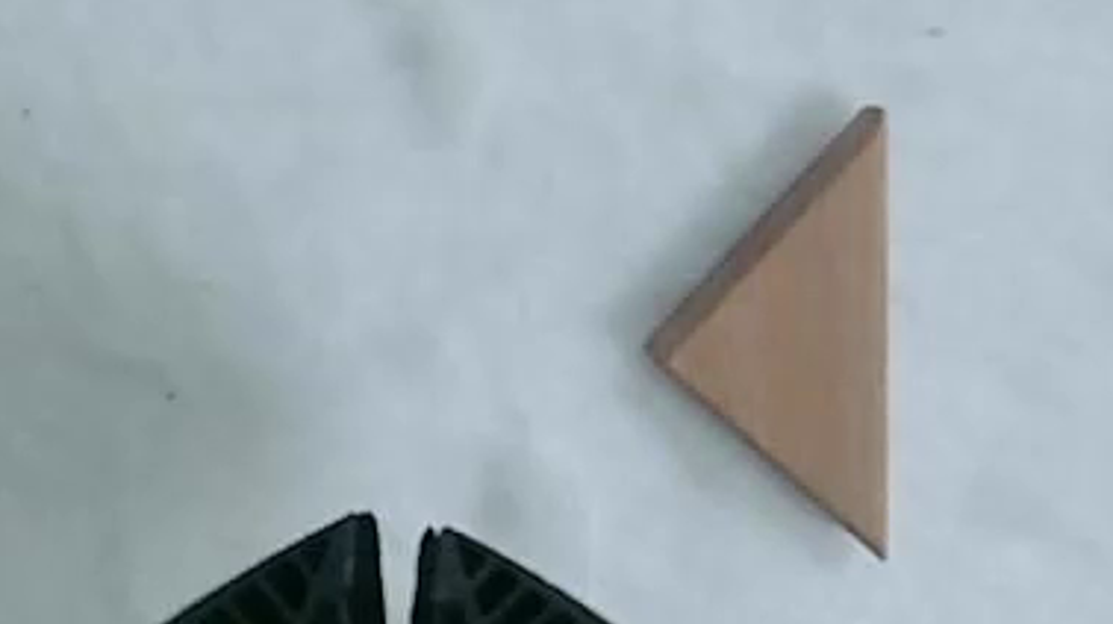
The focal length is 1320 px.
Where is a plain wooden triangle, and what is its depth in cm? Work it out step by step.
Position in the image: (802, 337)
Edges: (655, 331), (887, 331)
Apparent size = 887 - 655 = 232 px
True size ≈ 2.4 cm
Depth = focal length × true size / apparent size = 1320 × 2.4 / 232 = 13.7 cm
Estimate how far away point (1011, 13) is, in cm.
13.6
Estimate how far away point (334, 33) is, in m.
0.140
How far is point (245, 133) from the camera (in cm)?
14.4
